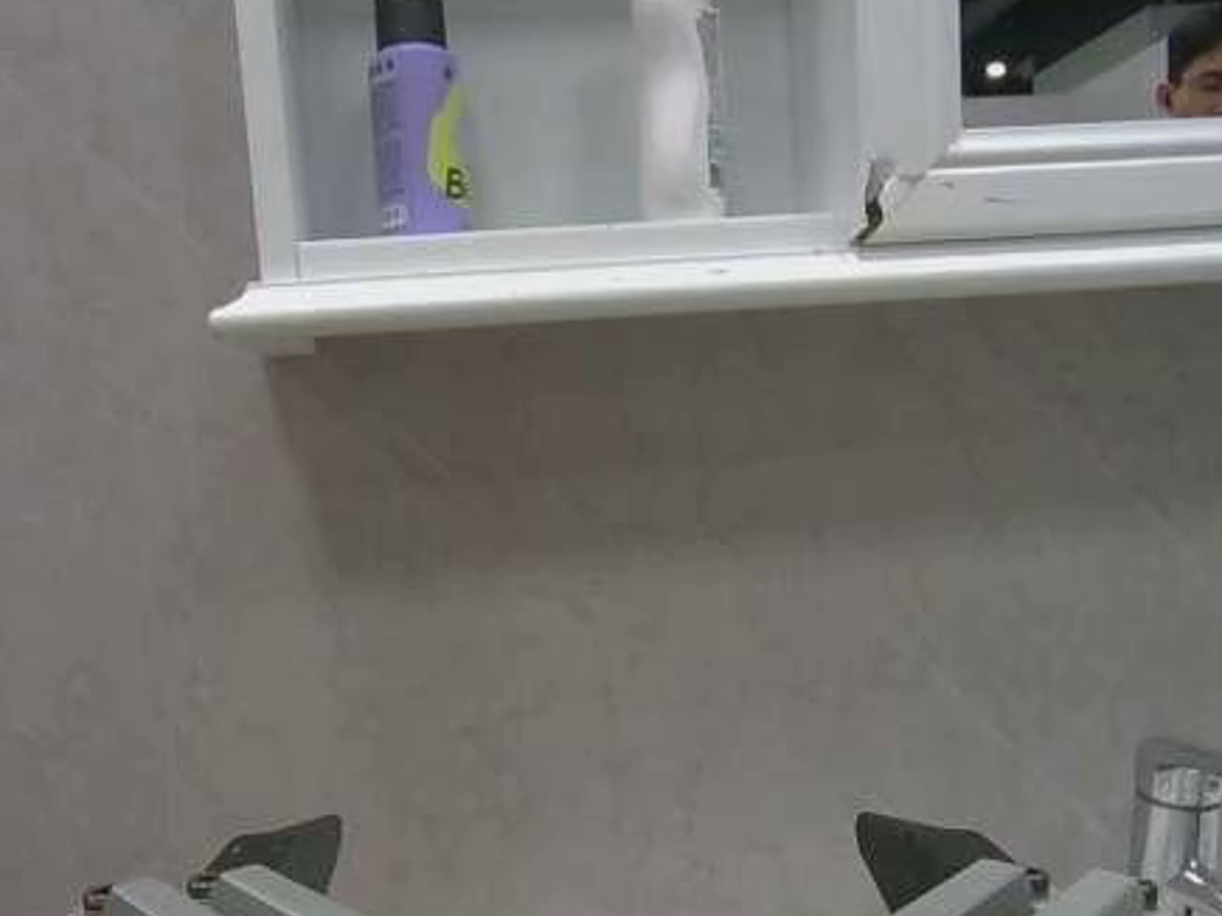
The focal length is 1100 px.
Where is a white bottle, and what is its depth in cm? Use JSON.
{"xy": [675, 71], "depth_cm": 50.8}
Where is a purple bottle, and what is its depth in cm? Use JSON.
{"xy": [414, 116], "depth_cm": 51.3}
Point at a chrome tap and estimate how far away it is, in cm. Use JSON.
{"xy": [1203, 849], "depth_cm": 57.2}
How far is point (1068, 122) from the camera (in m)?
0.522
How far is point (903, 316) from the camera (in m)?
0.613
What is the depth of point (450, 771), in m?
0.629
